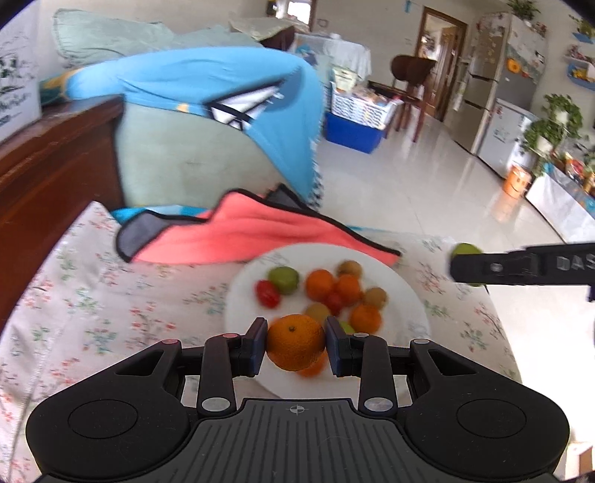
How far back from the lens is the spot at pixel [169, 221]? Tell me briefly.
Answer:
32 centimeters from the camera.
camera to the spot at pixel [495, 73] distance pls
Tell me briefly.
Answer:
About 181 centimeters.
What's the depth of the spot at pixel [301, 353] in this frame? Tell me briefly.
Answer:
I'd estimate 13 centimeters.
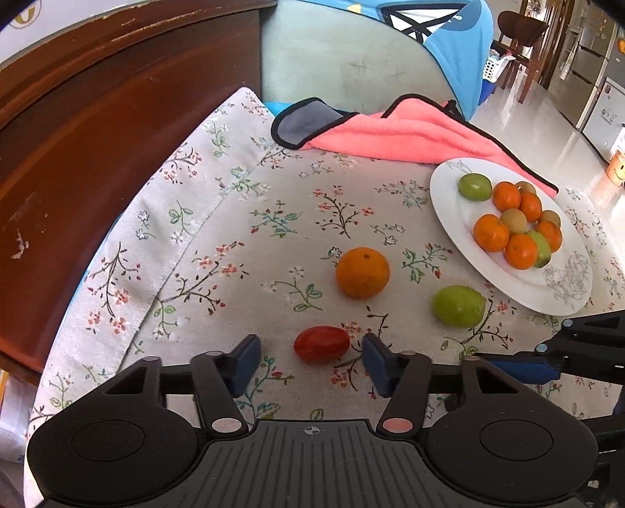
How far back from the lens is the spot at pixel [159, 227]? Tell me briefly.
Answer:
19 centimeters from the camera.
camera to the spot at pixel [523, 110] distance pls
Tell me briefly.
Answer:
About 154 centimeters.
What's the depth of the spot at pixel [353, 342] in this frame? Tell me briefly.
Answer:
I'd estimate 17 centimeters.
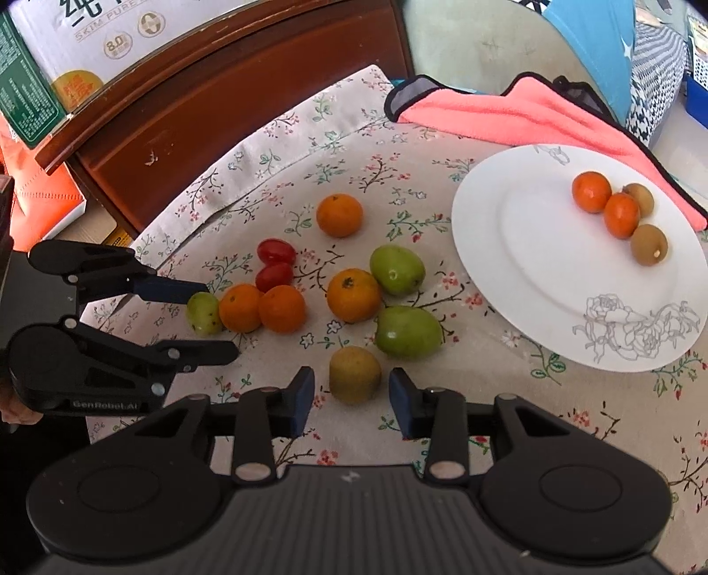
How far back from the lens is the spot at pixel [325, 212]? Tell me briefly.
Answer:
23 centimeters from the camera.
camera to the spot at pixel [476, 299] distance pls
Tell me briefly.
Answer:
About 18 centimeters.
What's the depth of the spot at pixel [125, 170] in this frame? Tell me briefly.
Answer:
I'd estimate 27 centimeters.
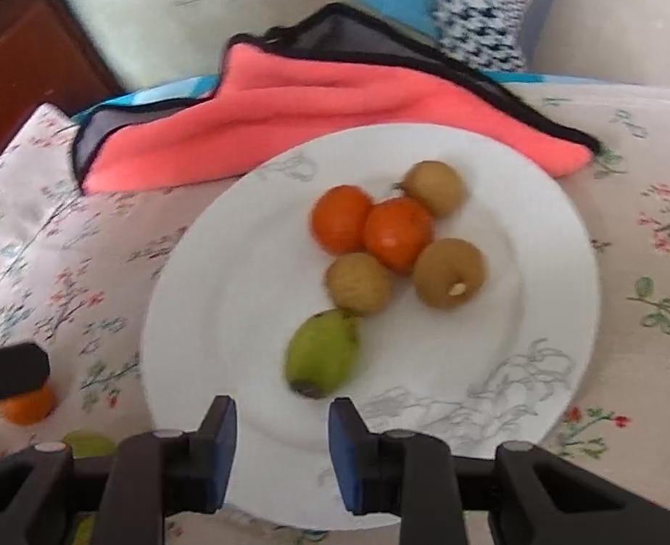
How far back from the lens is the spot at pixel [568, 344]? Tell me briefly.
Answer:
19 centimeters from the camera.
camera to the spot at pixel [147, 0] distance pls
Tell me briefly.
Answer:
About 38 centimeters.
What's the depth of the spot at pixel [130, 3] in this frame? Tell me briefly.
Answer:
I'd estimate 39 centimeters.
